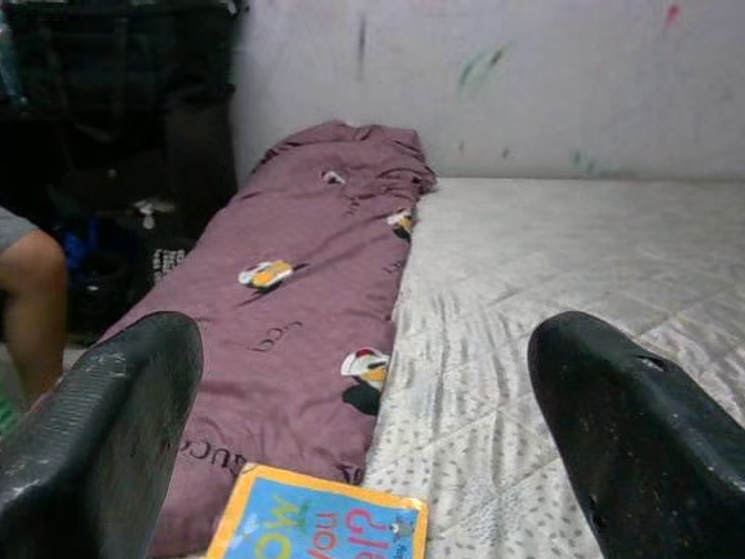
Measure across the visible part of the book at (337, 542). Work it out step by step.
Real size ≈ 18.3 cm
Endpoints: (212, 542), (424, 542)
Size in the image = 424 − 212 = 212 px
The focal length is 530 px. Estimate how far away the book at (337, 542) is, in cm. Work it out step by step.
Depth = focal length × real size / size in the image = 530 × 18.3 / 212 = 45.8 cm
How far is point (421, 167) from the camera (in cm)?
132.2
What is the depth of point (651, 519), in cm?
6.6
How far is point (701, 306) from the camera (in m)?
0.800
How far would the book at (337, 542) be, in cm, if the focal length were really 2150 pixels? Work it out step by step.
Depth = focal length × real size / size in the image = 2150 × 18.3 / 212 = 185.6 cm
